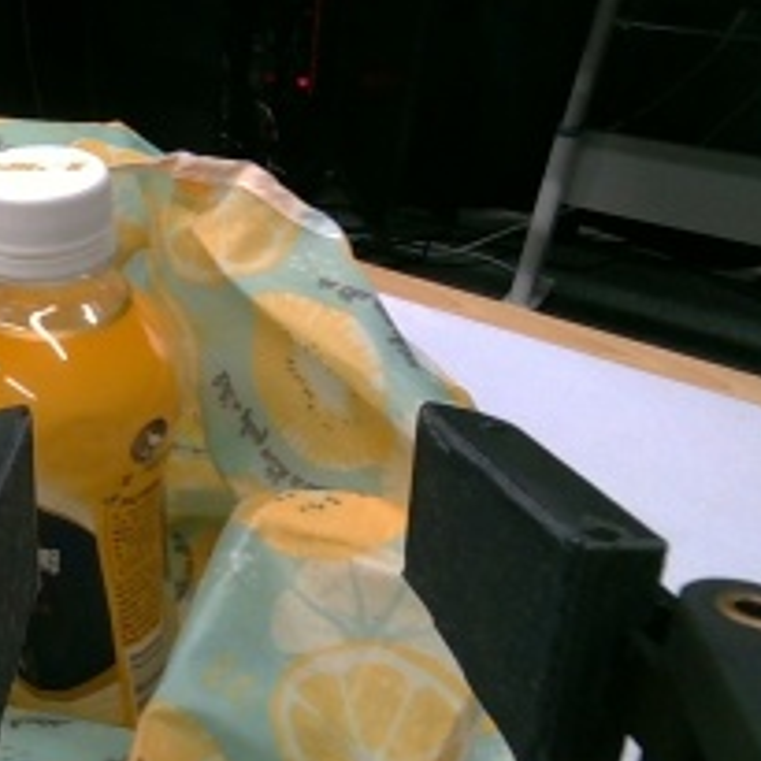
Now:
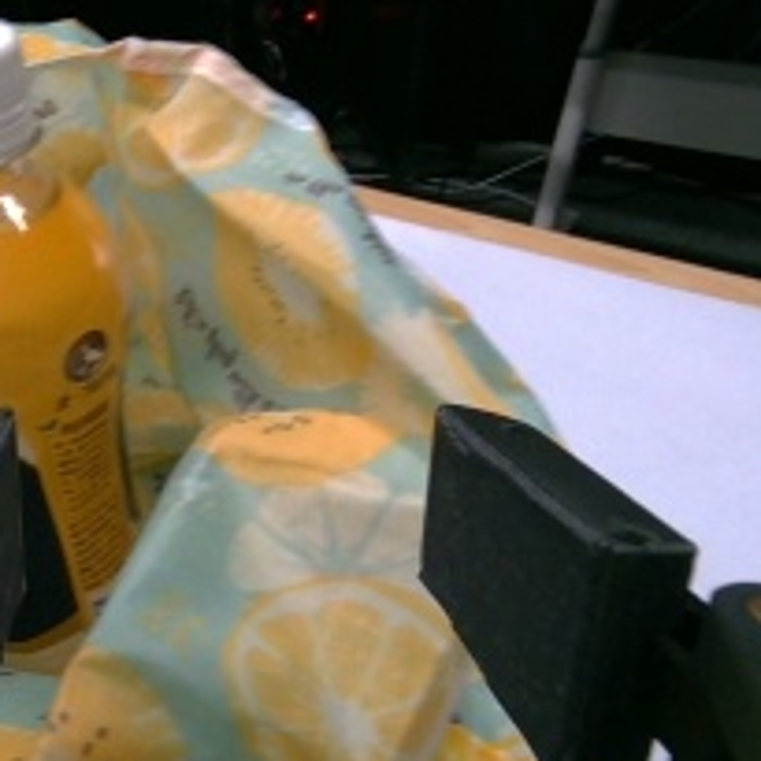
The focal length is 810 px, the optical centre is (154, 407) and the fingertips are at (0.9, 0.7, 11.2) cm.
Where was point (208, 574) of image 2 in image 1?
[254, 637]
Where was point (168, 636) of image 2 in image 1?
[224, 693]
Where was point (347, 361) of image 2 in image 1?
[370, 447]
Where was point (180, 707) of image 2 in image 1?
[235, 755]
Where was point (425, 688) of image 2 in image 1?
[442, 743]
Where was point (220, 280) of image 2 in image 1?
[256, 368]
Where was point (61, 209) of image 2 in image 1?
[132, 314]
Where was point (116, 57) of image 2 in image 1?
[168, 167]
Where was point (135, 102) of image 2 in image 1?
[181, 205]
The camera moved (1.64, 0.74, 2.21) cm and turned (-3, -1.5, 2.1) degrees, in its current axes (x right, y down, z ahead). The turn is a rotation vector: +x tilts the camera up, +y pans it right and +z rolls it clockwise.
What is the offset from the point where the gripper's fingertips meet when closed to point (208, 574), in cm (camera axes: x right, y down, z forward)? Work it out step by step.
Same point in image 1: (254, 637)
Lens distortion: small
With the camera's turn undone = (254, 637) rotated by (3, 1.5, -2.1) degrees = (282, 588)
Shift in x = 282 - 208 = 74 px
Pixels from centre = 282 - 154 = 128 px
Depth = (focal length * move right - pixels from centre * move ahead) / shift = (810 * 1.64 - 128 * 2.21) / 74 = (1328.4 - 282.88) / 74 = 1045.52 / 74 = 14.1 cm
Right of the camera = (x - centre x) * depth / focal length = (208 - 154) * 14.1 / 810 = 0.9 cm
Down from the camera = (y - centre y) * depth / focal length = (574 - 407) * 14.1 / 810 = 2.9 cm
Offset = (right, down, depth) - fingertips = (0.9, 2.9, 14.1) - (0.9, 0.7, 11.2) = (0.0, 2.2, 2.9) cm
Between the fingers? no
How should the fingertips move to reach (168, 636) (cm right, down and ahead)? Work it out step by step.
Same point in image 1: (224, 693)
Lens distortion: small
With the camera's turn undone = (224, 693) rotated by (3, 1.5, -2.1) degrees = (254, 644)
Shift in x = 254 - 168 = 86 px
Pixels from centre = 254 - 154 = 100 px
Depth = (focal length * move right - pixels from centre * move ahead) / shift = (810 * 1.64 - 100 * 2.21) / 86 = (1328.4 - 221) / 86 = 1107.4 / 86 = 12.9 cm
Right of the camera = (x - centre x) * depth / focal length = (168 - 154) * 12.9 / 810 = 0.2 cm
Down from the camera = (y - centre y) * depth / focal length = (636 - 407) * 12.9 / 810 = 3.6 cm
Offset = (right, down, depth) - fingertips = (0.2, 3.6, 12.9) - (0.9, 0.7, 11.2) = (-0.7, 2.9, 1.7) cm
Between the fingers? no
